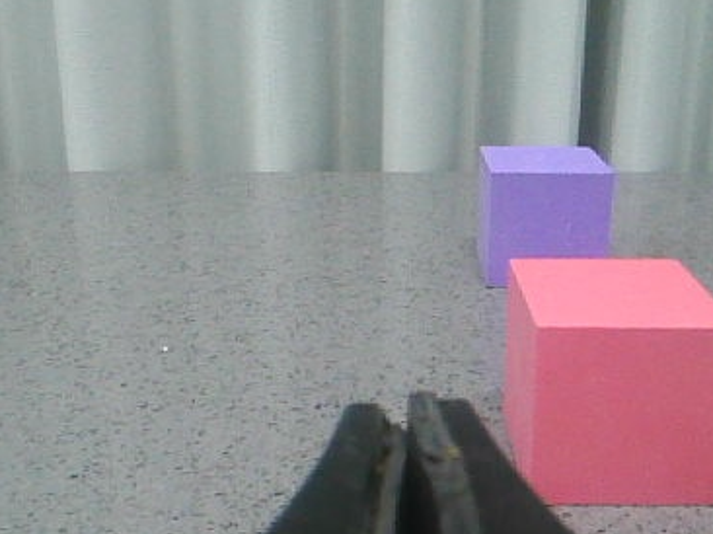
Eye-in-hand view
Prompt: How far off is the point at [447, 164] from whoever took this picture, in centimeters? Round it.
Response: 73

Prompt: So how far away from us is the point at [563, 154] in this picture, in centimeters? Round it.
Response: 50

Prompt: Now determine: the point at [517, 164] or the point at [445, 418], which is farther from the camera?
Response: point at [517, 164]

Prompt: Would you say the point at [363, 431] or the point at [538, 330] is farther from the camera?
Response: point at [538, 330]

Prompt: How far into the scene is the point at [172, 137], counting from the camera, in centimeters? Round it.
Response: 74

